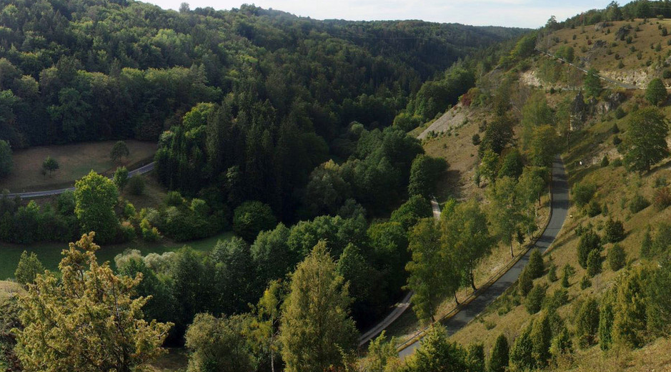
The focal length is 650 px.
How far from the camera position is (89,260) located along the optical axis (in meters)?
16.0

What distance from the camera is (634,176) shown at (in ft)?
178

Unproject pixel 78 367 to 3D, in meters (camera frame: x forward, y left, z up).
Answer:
(15.46, 5.60, -4.10)

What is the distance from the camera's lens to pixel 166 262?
5667cm

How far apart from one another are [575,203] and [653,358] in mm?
40112

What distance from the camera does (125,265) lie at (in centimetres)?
5287

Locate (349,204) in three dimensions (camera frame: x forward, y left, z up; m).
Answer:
(76.05, -1.90, -2.24)

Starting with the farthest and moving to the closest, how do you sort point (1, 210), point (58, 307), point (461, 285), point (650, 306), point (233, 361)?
point (1, 210) → point (461, 285) → point (233, 361) → point (650, 306) → point (58, 307)

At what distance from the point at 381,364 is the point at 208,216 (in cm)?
6026

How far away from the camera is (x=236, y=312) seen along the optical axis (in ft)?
176

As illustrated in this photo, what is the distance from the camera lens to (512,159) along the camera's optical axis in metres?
67.9

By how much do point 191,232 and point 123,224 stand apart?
6.80 metres

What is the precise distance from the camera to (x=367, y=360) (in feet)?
79.0

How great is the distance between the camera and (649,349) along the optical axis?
21.2 metres

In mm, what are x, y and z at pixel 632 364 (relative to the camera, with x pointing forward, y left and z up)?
(20438, -10170, -6114)

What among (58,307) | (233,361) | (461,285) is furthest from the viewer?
(461,285)

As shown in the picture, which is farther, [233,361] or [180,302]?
[180,302]

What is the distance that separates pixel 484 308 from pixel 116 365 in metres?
34.7

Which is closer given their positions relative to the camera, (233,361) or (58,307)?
(58,307)

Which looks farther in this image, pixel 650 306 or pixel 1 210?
pixel 1 210

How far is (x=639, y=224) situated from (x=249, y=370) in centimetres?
2829

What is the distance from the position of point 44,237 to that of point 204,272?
23.1 metres

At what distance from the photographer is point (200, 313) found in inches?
1894
